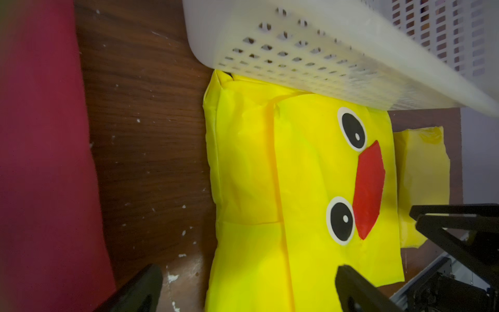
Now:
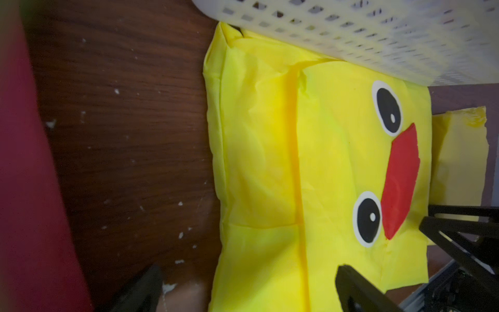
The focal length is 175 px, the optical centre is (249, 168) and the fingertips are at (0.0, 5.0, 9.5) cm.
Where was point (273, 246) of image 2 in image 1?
[259, 239]
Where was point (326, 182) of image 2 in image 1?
[301, 188]
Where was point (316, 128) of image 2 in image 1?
[290, 145]
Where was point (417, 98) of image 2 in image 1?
[378, 120]
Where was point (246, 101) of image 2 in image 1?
[236, 126]
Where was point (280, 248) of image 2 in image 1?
[265, 241]
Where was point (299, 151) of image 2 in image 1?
[277, 164]
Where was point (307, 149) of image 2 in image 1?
[284, 162]
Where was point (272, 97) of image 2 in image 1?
[255, 123]
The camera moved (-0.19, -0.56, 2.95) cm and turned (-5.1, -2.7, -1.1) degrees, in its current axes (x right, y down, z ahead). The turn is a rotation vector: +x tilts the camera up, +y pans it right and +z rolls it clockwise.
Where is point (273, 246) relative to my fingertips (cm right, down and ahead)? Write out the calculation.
Match in image 1: (259, 239)
Lens distortion: small
Without the rotation = (259, 239) rotated by (5.1, 2.7, 1.1) degrees = (266, 222)
Parallax in y = 222 − 246 = -24 px
Pixels from centre = 222 − 168 = 54 px
Depth = (focal length × move down − pixels from centre × move ahead) ÷ parallax = (175 × (-0.56) − 54 × 2.95) ÷ (-24) = (-98 − 159.3) ÷ (-24) = -257.3 ÷ (-24) = 10.7 cm
Right of the camera ≈ 1.4 cm
Down from the camera ≈ 4.4 cm
Offset = (right, down, depth) − fingertips = (1.4, 4.4, 10.7) − (0.0, 5.0, 9.5) = (1.4, -0.6, 1.2) cm
Would the fingertips close on that exact spot? maybe
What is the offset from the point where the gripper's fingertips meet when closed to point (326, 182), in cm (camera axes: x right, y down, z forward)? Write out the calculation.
Match in image 1: (301, 188)
Lens distortion: small
Without the rotation = (301, 188) rotated by (5.1, 2.7, 1.1) degrees = (309, 174)
Parallax in x = 309 − 326 = -17 px
Pixels from centre = 309 − 249 = 60 px
Depth = (focal length × move right − pixels from centre × move ahead) ÷ parallax = (175 × (-0.19) − 60 × 2.95) ÷ (-17) = (-33.25 − 177) ÷ (-17) = -210.25 ÷ (-17) = 12.4 cm
Right of the camera = (x − centre x) × depth ÷ focal length = (326 − 249) × 12.4 ÷ 175 = 5.5 cm
Down from the camera = (y − centre y) × depth ÷ focal length = (182 − 168) × 12.4 ÷ 175 = 1.0 cm
Offset = (right, down, depth) − fingertips = (5.5, 1.0, 12.4) − (0.0, 5.0, 9.5) = (5.5, -4.0, 2.9) cm
Would the fingertips close on that exact spot? no
